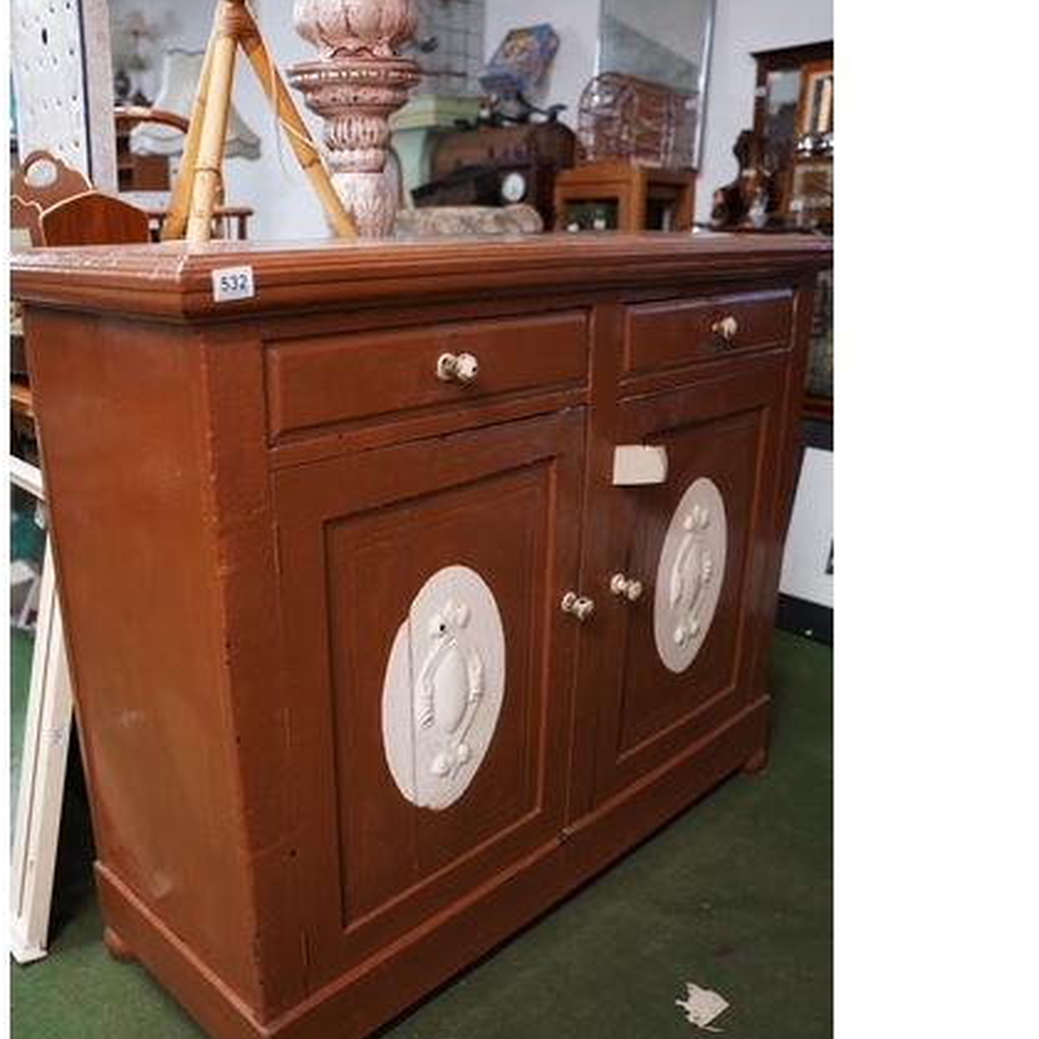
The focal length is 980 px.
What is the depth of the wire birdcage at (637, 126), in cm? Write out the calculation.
Edge pixels: (576, 118), (697, 118)
True size ≈ 37.4 cm
Size in the image = 697 - 576 = 121 px
Depth = focal length × true size / size in the image = 980 × 37.4 / 121 = 302.9 cm
